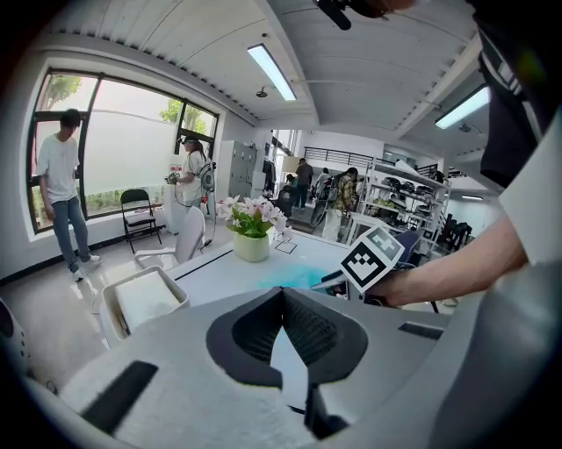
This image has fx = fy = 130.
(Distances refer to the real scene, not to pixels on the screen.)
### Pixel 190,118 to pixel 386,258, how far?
about 356.7 centimetres

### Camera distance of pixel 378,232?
about 18.7 centimetres

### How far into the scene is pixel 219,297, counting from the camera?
about 25.4 centimetres

